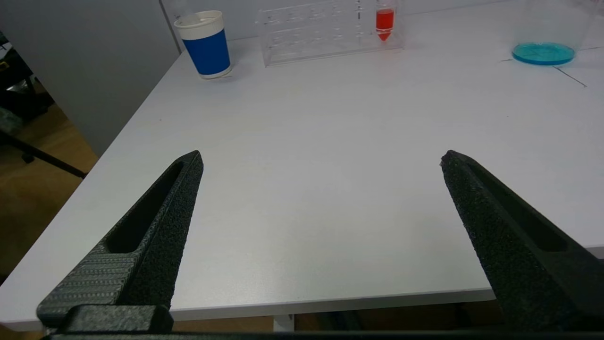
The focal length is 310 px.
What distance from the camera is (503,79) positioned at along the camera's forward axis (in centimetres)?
39.4

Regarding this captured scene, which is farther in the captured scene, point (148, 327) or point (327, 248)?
point (327, 248)

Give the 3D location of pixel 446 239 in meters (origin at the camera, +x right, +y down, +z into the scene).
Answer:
(0.114, 0.056, 0.234)

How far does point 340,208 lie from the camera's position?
0.272m

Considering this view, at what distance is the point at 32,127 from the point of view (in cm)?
231.4

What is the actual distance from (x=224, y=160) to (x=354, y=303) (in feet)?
0.691

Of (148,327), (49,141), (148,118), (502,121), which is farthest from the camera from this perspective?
(49,141)

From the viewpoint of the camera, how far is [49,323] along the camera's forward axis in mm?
60

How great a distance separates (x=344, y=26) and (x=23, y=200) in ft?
6.781

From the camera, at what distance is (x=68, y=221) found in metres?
0.311

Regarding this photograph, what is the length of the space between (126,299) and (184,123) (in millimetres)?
388

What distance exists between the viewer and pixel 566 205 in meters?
0.241

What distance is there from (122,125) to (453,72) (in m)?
0.899

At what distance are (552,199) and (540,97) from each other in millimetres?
168

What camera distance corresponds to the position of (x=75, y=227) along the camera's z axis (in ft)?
0.996

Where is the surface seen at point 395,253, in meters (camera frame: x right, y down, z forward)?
(0.074, 0.066, 0.231)

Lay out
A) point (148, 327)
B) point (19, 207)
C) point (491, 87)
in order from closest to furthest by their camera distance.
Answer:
1. point (148, 327)
2. point (491, 87)
3. point (19, 207)

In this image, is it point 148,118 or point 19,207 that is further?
point 19,207

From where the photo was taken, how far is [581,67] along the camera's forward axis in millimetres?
388

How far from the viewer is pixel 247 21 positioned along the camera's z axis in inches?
26.15

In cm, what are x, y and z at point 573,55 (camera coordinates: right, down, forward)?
(36.2, -14.8, 39.9)

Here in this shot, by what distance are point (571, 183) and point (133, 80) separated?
896 millimetres

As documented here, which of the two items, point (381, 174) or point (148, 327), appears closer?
point (148, 327)
